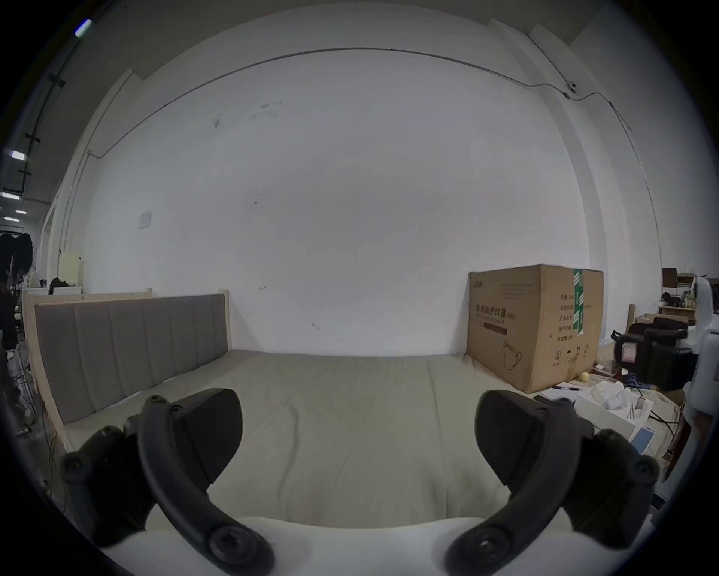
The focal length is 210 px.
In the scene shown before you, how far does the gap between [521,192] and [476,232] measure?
57.4 cm

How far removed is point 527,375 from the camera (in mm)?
612

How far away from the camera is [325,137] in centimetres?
118.7

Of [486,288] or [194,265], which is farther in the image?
[194,265]

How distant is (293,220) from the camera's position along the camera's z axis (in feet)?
3.938

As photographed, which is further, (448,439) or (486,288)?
(486,288)

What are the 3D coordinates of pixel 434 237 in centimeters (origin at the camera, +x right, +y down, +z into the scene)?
(44.2, -30.1, 118.7)

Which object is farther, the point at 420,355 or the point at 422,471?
the point at 420,355

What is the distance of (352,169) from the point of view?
1188 millimetres

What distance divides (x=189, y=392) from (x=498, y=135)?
2.430 metres

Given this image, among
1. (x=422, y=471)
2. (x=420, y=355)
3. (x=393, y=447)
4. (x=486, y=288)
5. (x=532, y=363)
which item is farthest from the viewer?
(x=420, y=355)

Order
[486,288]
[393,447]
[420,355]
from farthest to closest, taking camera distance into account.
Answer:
[420,355] > [486,288] > [393,447]

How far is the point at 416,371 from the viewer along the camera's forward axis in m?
0.936

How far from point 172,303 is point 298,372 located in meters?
0.669

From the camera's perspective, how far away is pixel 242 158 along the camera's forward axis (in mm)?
1200

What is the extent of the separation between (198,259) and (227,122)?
1197 mm

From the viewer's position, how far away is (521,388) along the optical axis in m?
0.623

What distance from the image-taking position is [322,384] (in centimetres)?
79.9

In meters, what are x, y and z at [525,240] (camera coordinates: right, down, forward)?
(1.146, -0.335, 1.166)

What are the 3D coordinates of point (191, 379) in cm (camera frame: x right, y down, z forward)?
(-72.6, 39.0, 67.0)

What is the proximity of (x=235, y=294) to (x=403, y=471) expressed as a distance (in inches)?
50.88

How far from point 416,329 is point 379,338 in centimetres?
22.5

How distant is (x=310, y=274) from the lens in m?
1.204
